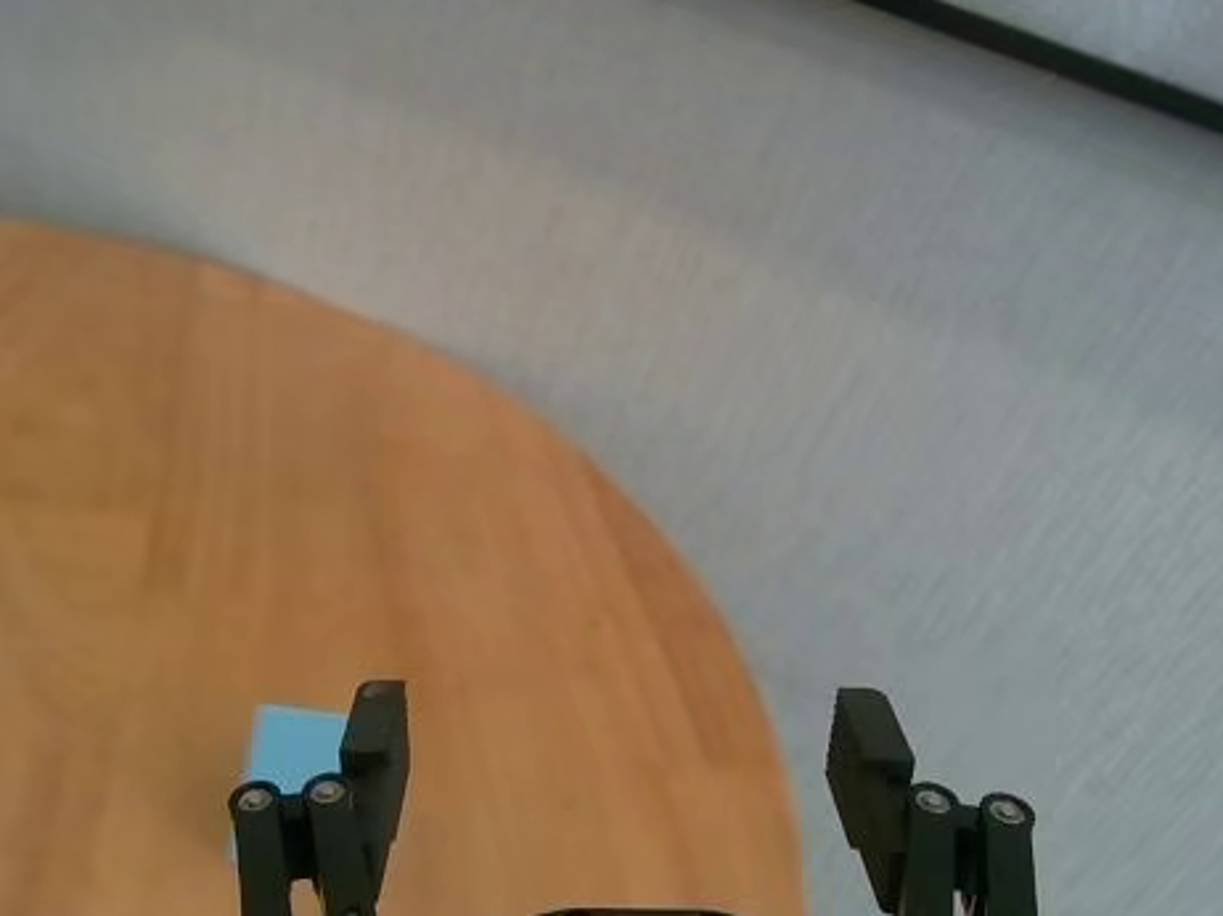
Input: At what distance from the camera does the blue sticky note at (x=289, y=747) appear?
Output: 28.3 centimeters
